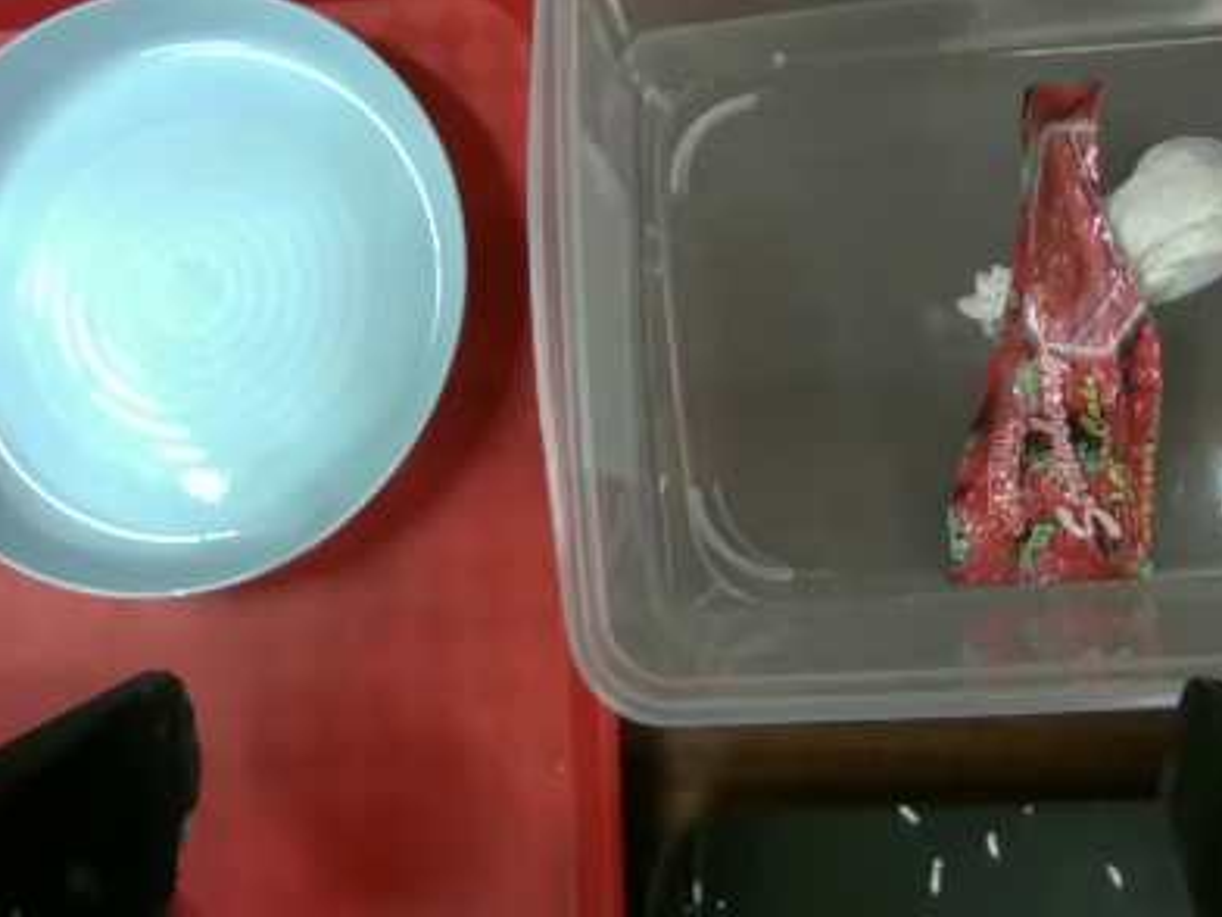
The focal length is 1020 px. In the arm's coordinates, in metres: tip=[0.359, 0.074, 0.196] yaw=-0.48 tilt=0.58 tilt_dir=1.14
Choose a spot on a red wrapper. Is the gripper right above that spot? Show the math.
Red wrapper: pixel (1061, 388)
Going straight down, the gripper lands at: (704, 580)
Gap right in the picture ≈ 0.094 m
Gap up in the picture ≈ 0.053 m
Picture right, in the arm's axes = (cos(yaw), sin(yaw)) = (cos(-0.48), sin(-0.48)) = (0.887, -0.462)
Picture up, in the arm's axes = (-sin(yaw), cos(yaw)) = (0.462, 0.887)
Move = gap right × picture right + gap up × picture up = 0.094 × (0.887, -0.462) + 0.053 × (0.462, 0.887) = (0.108, 0.004) m
Target = tip + move = (0.359, 0.074) + (0.108, 0.004) = (0.467, 0.078) m
Length of the move = √(0.108² + 0.004²) = 0.108 m
Lined up (within 0.02 m)? 0.108 ≥ 0.02, so no
